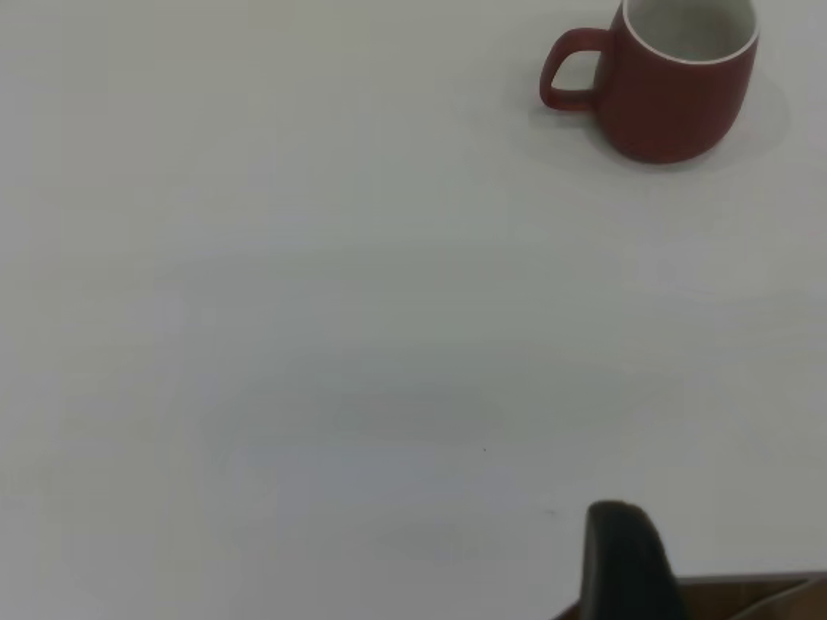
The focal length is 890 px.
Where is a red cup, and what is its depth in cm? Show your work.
Position in the image: (665, 95)
Edges: (540, 81), (747, 81)
Span in the image = 747 − 540 = 207 px
Actual span ≈ 12.3 cm
Distance from the camera = focal length × actual span / span in the image = 890 × 12.3 / 207 = 52.9 cm
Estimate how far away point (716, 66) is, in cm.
50.2
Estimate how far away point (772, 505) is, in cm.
47.8
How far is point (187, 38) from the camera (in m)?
0.630
